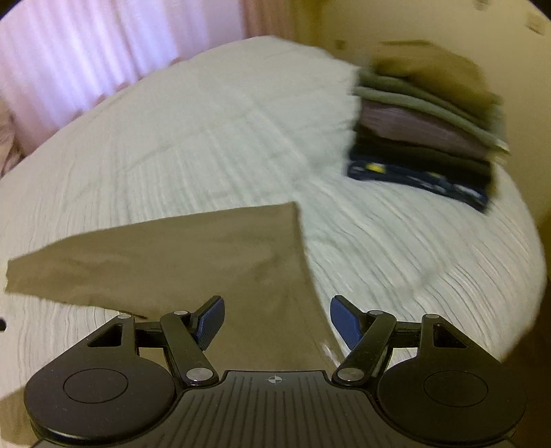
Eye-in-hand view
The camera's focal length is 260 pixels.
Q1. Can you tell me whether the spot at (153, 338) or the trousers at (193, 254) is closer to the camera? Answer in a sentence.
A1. The nearer one is the spot at (153, 338).

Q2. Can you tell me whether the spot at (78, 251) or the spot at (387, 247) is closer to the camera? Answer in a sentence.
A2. The nearer one is the spot at (387, 247).

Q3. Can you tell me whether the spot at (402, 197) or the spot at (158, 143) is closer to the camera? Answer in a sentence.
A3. The nearer one is the spot at (402, 197).

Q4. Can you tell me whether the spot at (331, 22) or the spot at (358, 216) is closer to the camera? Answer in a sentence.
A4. The nearer one is the spot at (358, 216).

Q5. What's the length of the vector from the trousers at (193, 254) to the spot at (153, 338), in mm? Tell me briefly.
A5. 311 mm

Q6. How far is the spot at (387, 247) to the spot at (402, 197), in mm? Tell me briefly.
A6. ~106 mm

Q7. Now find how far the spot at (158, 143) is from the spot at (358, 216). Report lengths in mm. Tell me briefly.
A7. Just about 514 mm.

